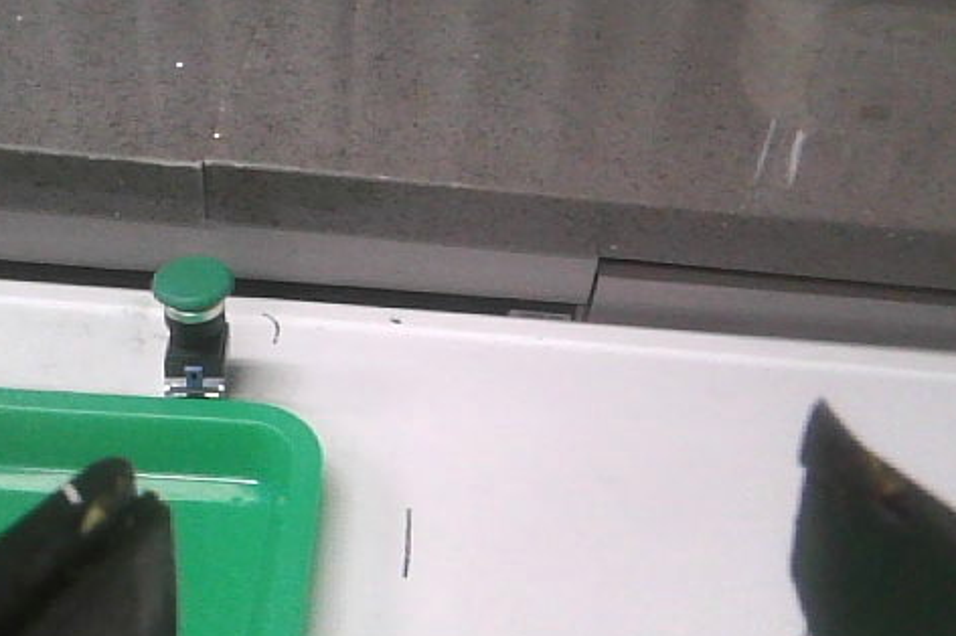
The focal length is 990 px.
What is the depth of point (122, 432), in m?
0.471
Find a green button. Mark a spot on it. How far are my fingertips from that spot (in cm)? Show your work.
Where the fingertips would meet: at (481, 523), depth ≈ 11.7 cm
Green button: at (189, 284), depth ≈ 48.3 cm
Ahead = object depth - fingertip depth = 48.3 - 11.7 = 36.6 cm
Right of the fingertips ≈ -13.2 cm
Down from the fingertips ≈ -1.5 cm
Distance = √(ahead² + right² + down²) = √(36.6² + (-13.2)² + (-1.5)²) = 38.9 cm
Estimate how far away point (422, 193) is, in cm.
54.5
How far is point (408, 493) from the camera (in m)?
0.488
